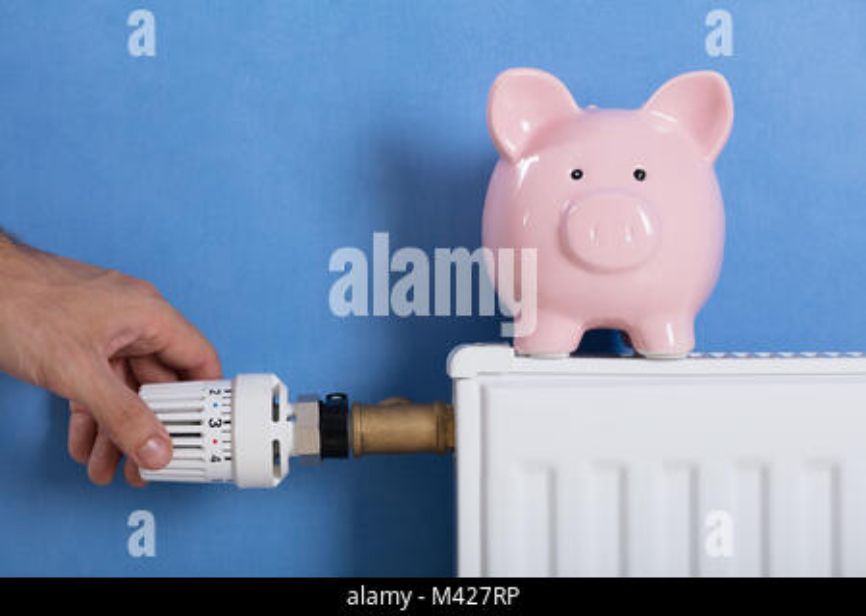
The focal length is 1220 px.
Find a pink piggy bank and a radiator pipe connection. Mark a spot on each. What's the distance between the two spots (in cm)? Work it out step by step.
Pink piggy bank: at (607, 208), depth ≈ 48.9 cm
Radiator pipe connection: at (370, 428), depth ≈ 53.8 cm
Gap across the image ≈ 13.5 cm
Depth gap = 53.8 - 48.9 = 4.9 cm
Total distance = √(gap across the image² + depth gap²) = √(13.5² + 4.9²) = 14.4 cm
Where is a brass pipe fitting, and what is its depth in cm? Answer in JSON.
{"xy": [403, 428], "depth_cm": 53.7}
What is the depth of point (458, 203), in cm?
60.1
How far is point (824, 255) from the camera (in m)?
0.600
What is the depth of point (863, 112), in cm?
59.9
